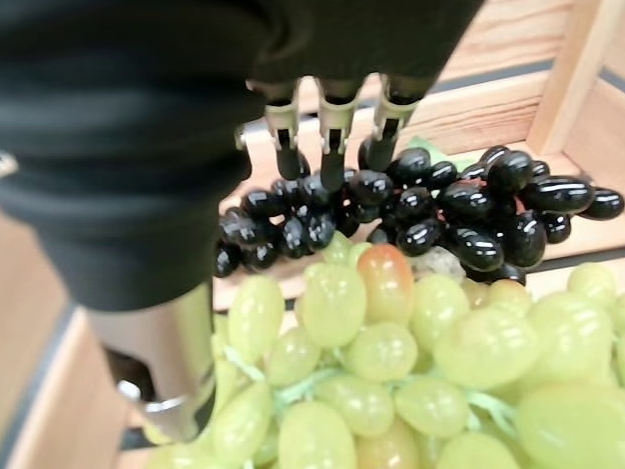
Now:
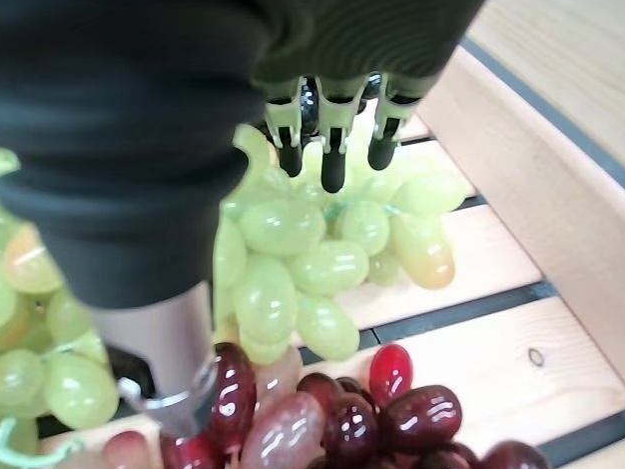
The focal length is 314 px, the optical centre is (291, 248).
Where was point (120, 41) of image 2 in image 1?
on the gripper
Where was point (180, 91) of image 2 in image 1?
on the gripper
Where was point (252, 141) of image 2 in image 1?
[446, 299]
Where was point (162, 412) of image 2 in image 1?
on the gripper
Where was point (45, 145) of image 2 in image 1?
on the gripper
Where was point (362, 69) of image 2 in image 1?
on the gripper
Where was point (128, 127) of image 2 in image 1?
on the gripper
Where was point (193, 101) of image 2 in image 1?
on the gripper
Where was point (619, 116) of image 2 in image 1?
out of view
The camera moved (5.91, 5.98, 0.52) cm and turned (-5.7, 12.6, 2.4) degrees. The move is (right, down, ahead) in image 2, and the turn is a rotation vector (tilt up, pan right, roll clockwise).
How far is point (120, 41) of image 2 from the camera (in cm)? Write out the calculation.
Same point in image 1: it moves with the camera, so can't triangulate
Depth by eye: about 3.7 cm
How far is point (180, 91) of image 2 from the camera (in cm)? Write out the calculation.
Same point in image 1: it moves with the camera, so can't triangulate
Depth by eye: about 4.4 cm
